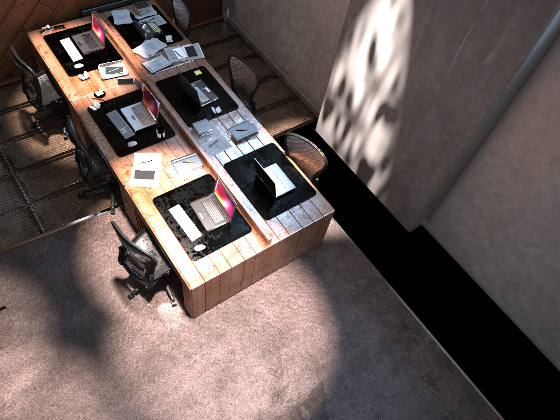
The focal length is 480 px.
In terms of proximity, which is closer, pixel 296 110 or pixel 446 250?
pixel 446 250

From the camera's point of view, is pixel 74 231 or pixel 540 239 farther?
pixel 74 231

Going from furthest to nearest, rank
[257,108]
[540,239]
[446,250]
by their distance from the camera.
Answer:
[257,108], [446,250], [540,239]

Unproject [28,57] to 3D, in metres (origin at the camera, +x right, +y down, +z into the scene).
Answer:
(-3.35, -2.03, 6.45)

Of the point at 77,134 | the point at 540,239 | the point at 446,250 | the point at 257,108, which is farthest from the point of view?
the point at 257,108

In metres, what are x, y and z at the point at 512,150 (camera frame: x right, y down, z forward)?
(2.19, -0.56, 4.57)

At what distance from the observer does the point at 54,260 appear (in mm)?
5211

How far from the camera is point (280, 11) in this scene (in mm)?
6672

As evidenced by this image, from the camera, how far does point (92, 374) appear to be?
4619mm

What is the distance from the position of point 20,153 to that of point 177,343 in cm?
313

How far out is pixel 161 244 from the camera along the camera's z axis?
4.68m

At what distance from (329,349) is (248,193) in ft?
6.01

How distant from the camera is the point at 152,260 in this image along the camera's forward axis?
4315 mm

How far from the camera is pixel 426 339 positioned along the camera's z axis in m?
5.25

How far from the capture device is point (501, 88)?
401 centimetres

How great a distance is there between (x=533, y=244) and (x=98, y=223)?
4656 millimetres

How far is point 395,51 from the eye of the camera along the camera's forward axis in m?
4.80

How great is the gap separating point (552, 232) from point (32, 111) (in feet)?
20.5

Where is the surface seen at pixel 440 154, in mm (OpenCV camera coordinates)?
(1619, -560, 4893)

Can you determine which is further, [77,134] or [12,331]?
[77,134]

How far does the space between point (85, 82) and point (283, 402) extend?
422 cm

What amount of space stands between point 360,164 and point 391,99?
3.75ft

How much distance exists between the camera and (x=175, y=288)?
17.1 feet
